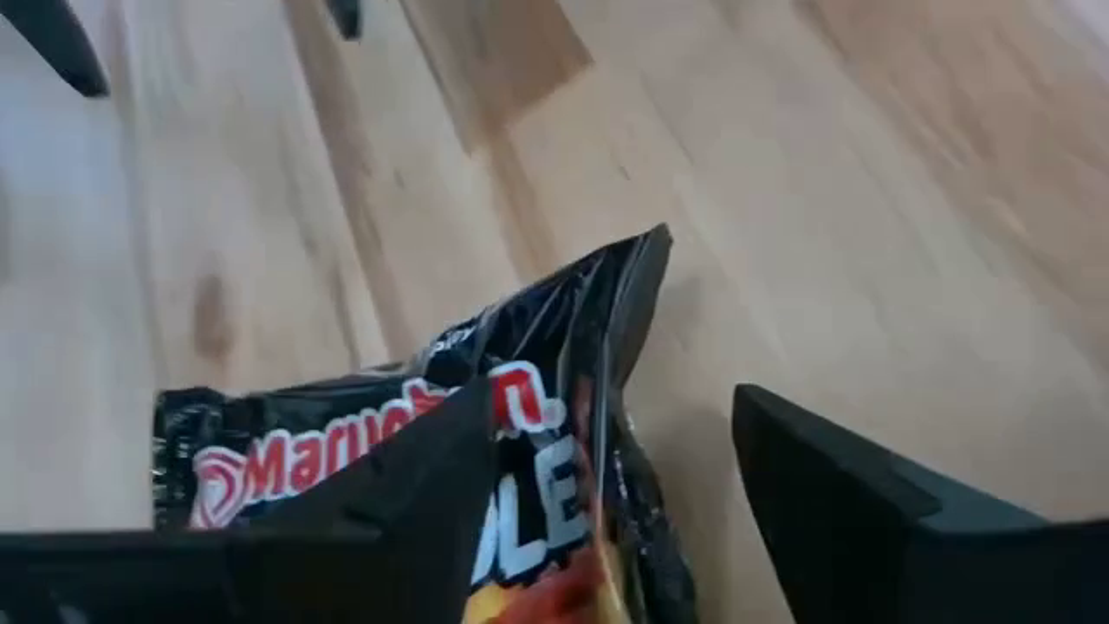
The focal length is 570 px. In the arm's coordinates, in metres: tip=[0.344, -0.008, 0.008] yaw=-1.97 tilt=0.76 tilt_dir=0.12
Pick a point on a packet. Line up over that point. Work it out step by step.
Packet: at (579, 562)
Spot straight below the gripper: (619, 408)
Error right in the picture ≈ -0.004 m
Error up in the picture ≈ -0.027 m
Picture right, in the arm's axes = (cos(yaw), sin(yaw)) = (cos(-1.97), sin(-1.97)) = (-0.389, -0.921)
Picture up, in the arm's axes = (-sin(yaw), cos(yaw)) = (0.921, -0.389)
Move = error right × picture right + error up × picture up = -0.004 × (-0.389, -0.921) + (-0.027) × (0.921, -0.389) = (-0.023, 0.014) m
Target = tip + move = (0.344, -0.008) + (-0.023, 0.014) = (0.321, 0.006) m
Length of the move = √((-0.023)² + 0.014²) = 0.027 m
Lined up before the move (within 0.02 m)? 0.027 ≥ 0.02, so no
